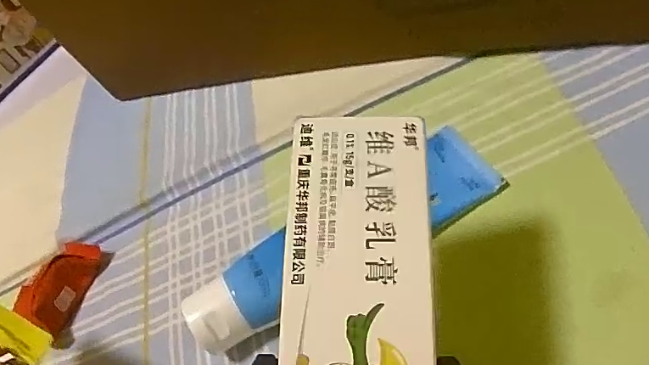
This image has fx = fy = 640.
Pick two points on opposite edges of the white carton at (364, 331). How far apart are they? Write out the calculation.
Physical size ~ 3.4 cm
Edges: (281, 331), (433, 331)
Apparent size = 433 - 281 = 152 px
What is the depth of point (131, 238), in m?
0.34
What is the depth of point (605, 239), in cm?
22.6
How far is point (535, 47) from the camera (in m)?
0.29
